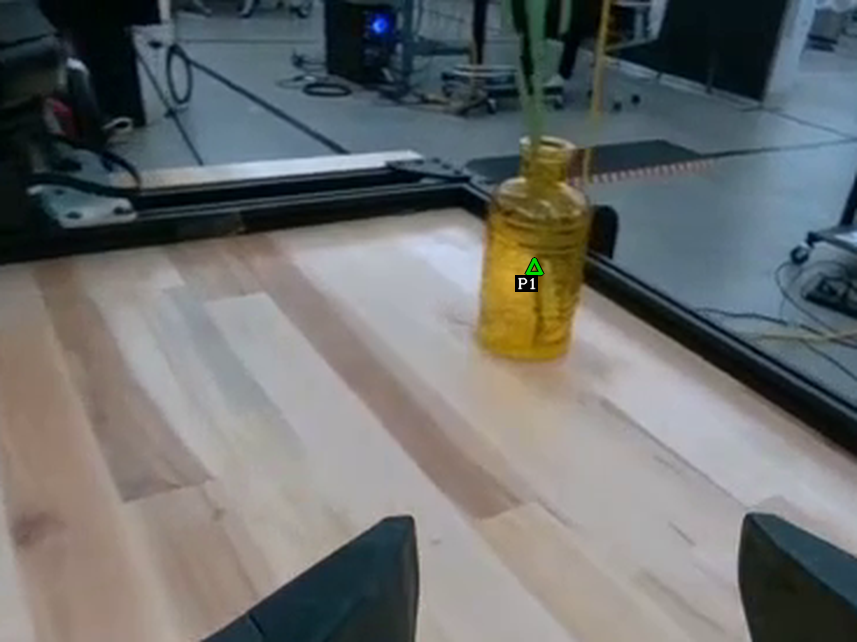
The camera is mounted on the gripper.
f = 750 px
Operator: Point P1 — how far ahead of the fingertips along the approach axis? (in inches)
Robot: 14.3 inches.
